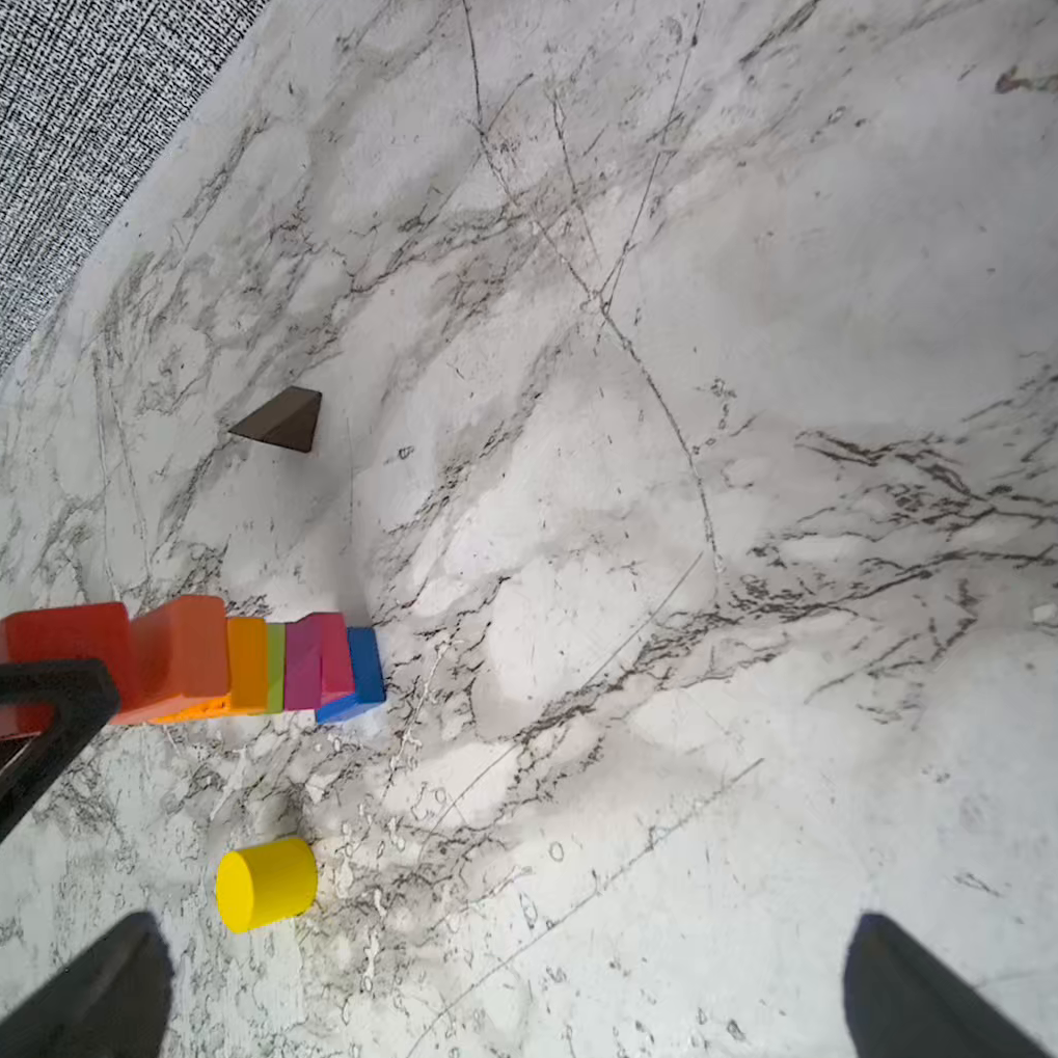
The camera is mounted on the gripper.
### Would you say the yellow cylinder is wider than 8 cm?
No

